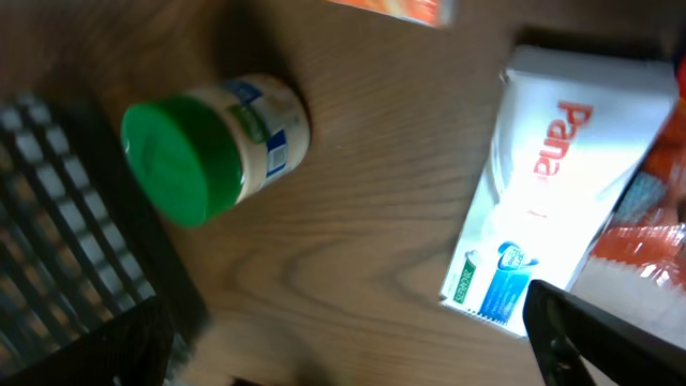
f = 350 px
With 12 o'clock as straight ahead, which is closer to the direction of the jar for a viewer in front of the camera looking back at it: 3 o'clock or 9 o'clock? Answer: 3 o'clock
Would a small move of the gripper to the camera's right take it farther from the jar? Answer: Yes
